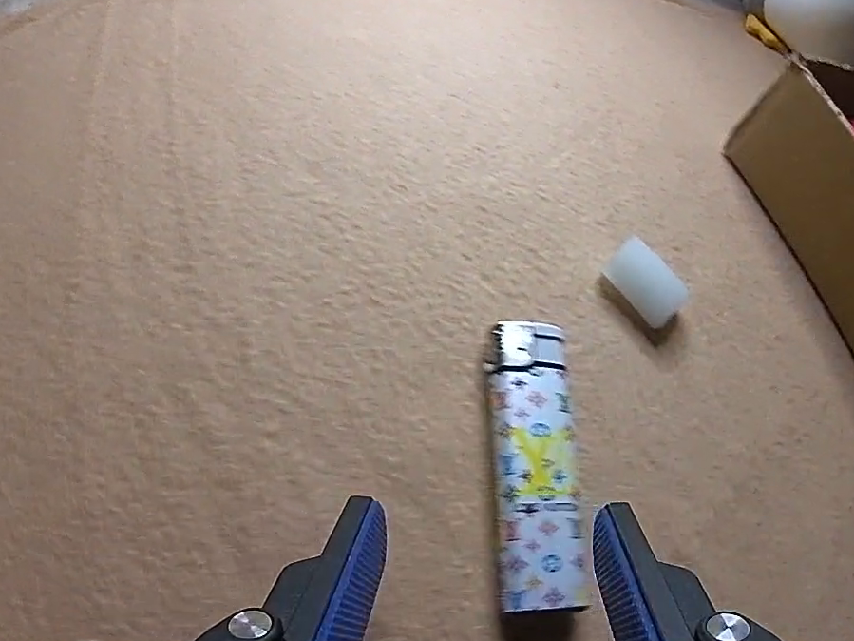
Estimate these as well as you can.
How much is the width of the slim white lighter located at <539, 472>?
A: 4.2cm B: 2.2cm
Answer: B
Give the 3D distance separating the peach-coloured felt-covered table located at <154, 281> and the small translucent white plastic cylinder located at <643, 288>.
A: 75.7cm B: 34.7cm C: 15.9cm D: 7.3cm
Answer: C
